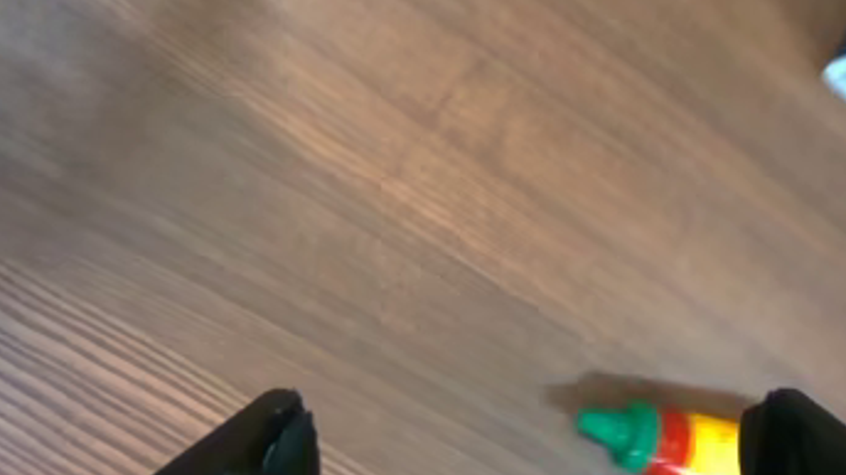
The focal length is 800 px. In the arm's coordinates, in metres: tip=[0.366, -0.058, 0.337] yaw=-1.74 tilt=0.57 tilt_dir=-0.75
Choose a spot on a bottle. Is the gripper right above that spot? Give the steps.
Bottle: pixel (677, 446)
Where the gripper would land: (319, 217)
Error right in the image ≈ 0.195 m
Error up in the image ≈ -0.131 m
Image right, in the arm's axes = (cos(yaw), sin(yaw)) = (cos(-1.74), sin(-1.74)) = (-0.168, -0.986)
Image up, in the arm's axes = (-sin(yaw), cos(yaw)) = (0.986, -0.168)
Move = error right × image right + error up × image up = 0.195 × (-0.168, -0.986) + (-0.131) × (0.986, -0.168) = (-0.162, -0.170) m
Goal = tip + move = (0.366, -0.058) + (-0.162, -0.170) = (0.204, -0.228) m
Length of the move = √((-0.162)² + (-0.170)²) = 0.235 m
Lined up (within 0.02 m)? 0.235 ≥ 0.02, so no
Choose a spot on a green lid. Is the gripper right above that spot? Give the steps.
Green lid: pixel (623, 429)
Where the gripper would land: (319, 217)
Error right in the image ≈ 0.168 m
Error up in the image ≈ -0.122 m
Image right, in the arm's axes = (cos(yaw), sin(yaw)) = (cos(-1.74), sin(-1.74)) = (-0.168, -0.986)
Image up, in the arm's axes = (-sin(yaw), cos(yaw)) = (0.986, -0.168)
Move = error right × image right + error up × image up = 0.168 × (-0.168, -0.986) + (-0.122) × (0.986, -0.168) = (-0.149, -0.145) m
Goal = tip + move = (0.366, -0.058) + (-0.149, -0.145) = (0.217, -0.203) m
Length of the move = √((-0.149)² + (-0.145)²) = 0.208 m
Lined up (within 0.02 m)? 0.208 ≥ 0.02, so no
